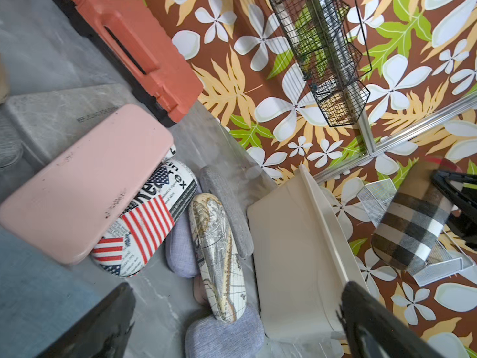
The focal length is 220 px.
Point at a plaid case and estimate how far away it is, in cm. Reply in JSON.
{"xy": [405, 237], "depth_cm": 27.5}
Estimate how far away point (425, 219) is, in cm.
27.4
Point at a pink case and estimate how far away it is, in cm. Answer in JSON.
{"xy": [65, 207], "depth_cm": 17.8}
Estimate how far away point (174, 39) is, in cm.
54.9
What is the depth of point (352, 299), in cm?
8.7
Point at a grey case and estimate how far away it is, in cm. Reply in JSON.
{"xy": [52, 118], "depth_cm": 21.4}
